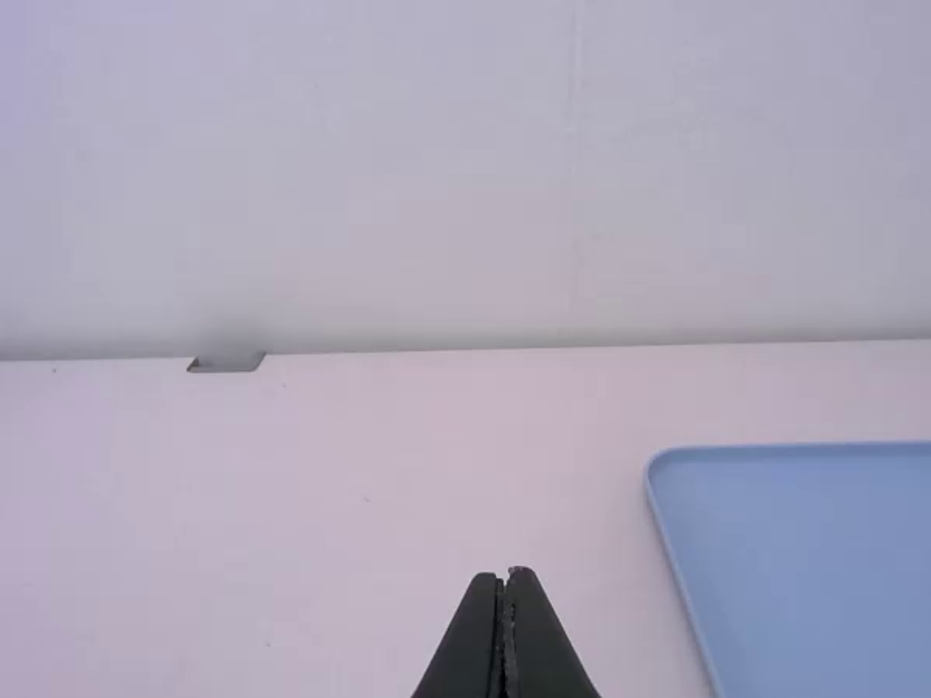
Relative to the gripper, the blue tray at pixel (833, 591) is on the right.
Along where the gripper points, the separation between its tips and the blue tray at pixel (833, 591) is 17.9 cm.
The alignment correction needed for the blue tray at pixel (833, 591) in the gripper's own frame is 18.3 cm right and 17.7 cm down.
